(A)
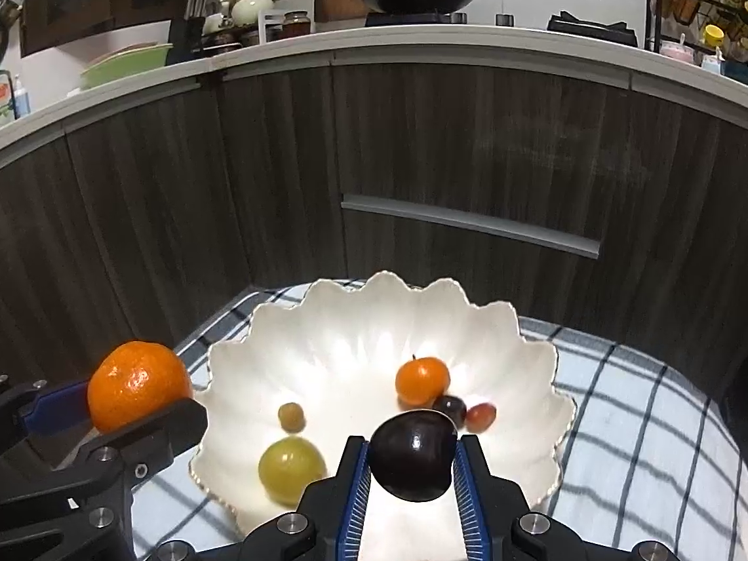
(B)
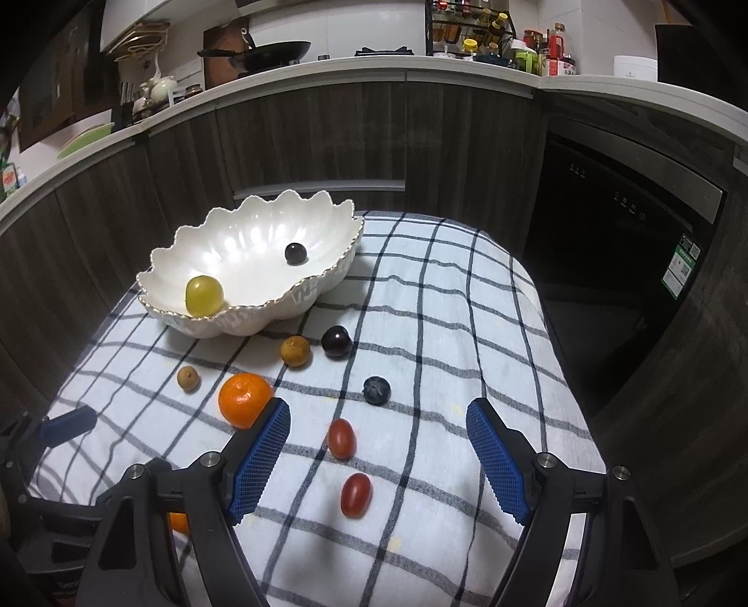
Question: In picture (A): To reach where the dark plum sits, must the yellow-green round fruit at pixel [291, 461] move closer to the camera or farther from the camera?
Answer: closer

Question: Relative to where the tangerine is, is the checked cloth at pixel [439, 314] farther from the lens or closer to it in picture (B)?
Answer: farther

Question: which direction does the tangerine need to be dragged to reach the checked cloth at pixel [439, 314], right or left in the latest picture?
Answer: right

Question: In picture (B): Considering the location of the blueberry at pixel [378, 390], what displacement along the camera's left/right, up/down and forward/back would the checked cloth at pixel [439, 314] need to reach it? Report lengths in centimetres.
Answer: left by 6.2, down by 5.8 and back by 7.4

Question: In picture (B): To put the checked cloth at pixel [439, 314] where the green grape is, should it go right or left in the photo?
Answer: left

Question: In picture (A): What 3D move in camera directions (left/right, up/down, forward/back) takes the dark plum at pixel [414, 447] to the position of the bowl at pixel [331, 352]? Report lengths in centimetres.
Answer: left by 7.7, up by 1.7 and forward by 27.3

